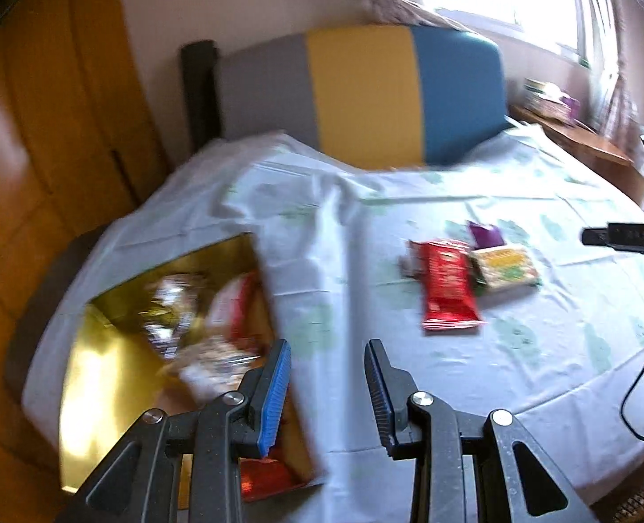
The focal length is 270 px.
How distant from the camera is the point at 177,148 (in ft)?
4.042

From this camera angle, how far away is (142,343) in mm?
278

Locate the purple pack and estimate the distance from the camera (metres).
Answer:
[486,235], 0.294 metres

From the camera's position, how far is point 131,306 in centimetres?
31.2

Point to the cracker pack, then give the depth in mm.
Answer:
(506, 267), 257 mm

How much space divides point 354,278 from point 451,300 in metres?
0.111

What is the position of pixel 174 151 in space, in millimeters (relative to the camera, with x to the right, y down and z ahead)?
(-801, -604, 1244)

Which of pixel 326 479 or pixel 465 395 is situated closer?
pixel 326 479

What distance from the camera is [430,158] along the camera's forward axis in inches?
35.97

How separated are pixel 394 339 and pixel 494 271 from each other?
0.445 feet

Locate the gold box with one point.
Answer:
(93,389)

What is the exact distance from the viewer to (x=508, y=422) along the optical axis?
54 mm

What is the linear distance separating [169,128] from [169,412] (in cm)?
144.6

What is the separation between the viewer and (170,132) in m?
1.169

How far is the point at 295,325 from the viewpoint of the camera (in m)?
0.267

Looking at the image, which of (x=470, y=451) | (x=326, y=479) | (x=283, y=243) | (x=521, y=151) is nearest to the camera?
(x=470, y=451)

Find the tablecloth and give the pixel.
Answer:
(422, 385)

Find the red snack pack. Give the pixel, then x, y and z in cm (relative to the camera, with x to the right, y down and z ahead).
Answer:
[449,283], at (12.9, 2.2, 25.7)

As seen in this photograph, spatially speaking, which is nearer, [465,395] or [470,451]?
[470,451]

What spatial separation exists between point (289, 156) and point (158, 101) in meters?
1.055

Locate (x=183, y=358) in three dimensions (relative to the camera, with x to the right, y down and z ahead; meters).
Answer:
(-0.120, 0.083, 0.205)

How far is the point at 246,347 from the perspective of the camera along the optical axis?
0.224m
